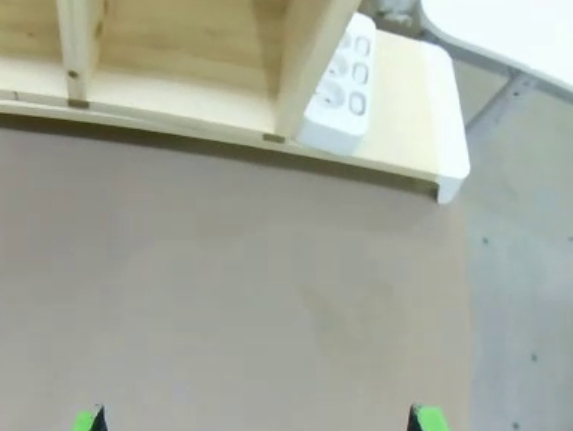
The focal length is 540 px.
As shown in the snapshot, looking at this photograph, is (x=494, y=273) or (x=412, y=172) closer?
(x=412, y=172)

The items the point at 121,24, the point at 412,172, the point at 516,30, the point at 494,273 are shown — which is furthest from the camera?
the point at 494,273

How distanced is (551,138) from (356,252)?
6.282 feet

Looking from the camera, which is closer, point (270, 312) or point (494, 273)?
point (270, 312)

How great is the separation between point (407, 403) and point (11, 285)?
39.8cm

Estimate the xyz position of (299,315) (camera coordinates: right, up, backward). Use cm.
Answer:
(1.3, -9.5, -51.4)

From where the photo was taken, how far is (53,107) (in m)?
0.478

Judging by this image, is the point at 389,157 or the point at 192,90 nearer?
the point at 192,90

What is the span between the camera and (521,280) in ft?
5.742

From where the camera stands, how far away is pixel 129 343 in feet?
1.508

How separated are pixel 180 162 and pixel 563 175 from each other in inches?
76.79

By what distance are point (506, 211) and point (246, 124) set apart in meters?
1.588

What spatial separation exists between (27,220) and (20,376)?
0.150 m

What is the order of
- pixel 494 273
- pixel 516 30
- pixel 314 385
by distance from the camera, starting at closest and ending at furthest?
pixel 314 385, pixel 516 30, pixel 494 273

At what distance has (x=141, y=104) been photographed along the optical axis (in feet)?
1.598

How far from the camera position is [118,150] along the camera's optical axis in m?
0.537

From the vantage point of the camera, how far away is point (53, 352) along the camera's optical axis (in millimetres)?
437

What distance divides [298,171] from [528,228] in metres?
1.551

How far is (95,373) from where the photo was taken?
1.444 ft

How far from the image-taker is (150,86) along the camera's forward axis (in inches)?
19.58

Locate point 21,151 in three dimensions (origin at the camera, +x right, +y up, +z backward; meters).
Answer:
(-0.269, 0.070, -0.509)

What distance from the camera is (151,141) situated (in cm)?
55.1

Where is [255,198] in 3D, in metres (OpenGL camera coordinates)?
(-0.032, 0.018, -0.554)
